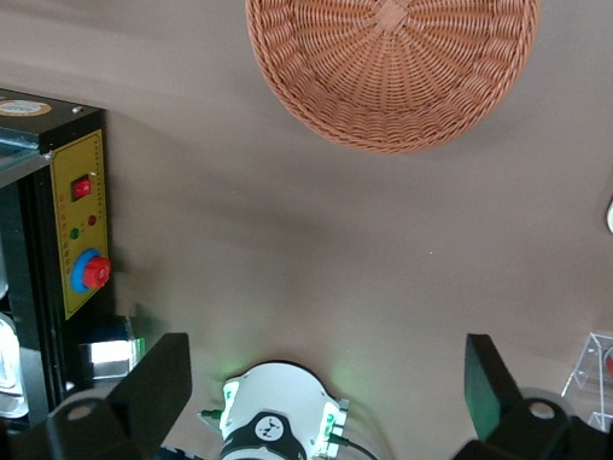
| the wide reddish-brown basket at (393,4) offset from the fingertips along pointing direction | 38.1cm |
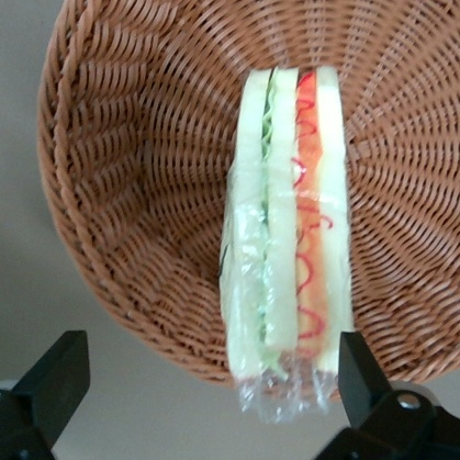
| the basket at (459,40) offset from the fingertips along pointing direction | 9.4cm |
